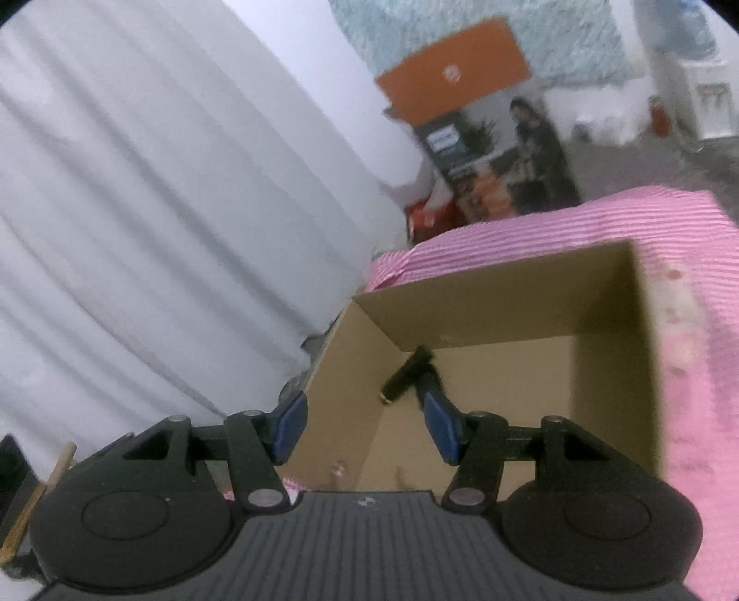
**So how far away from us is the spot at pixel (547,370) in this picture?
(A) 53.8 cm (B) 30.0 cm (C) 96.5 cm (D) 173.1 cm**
B

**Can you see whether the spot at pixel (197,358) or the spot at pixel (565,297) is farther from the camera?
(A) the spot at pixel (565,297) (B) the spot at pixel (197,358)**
B

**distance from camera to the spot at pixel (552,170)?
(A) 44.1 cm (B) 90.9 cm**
B

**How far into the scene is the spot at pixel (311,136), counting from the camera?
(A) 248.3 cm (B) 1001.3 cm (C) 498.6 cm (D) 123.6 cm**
D

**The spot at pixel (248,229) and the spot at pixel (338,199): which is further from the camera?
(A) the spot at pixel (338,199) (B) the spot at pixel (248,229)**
A

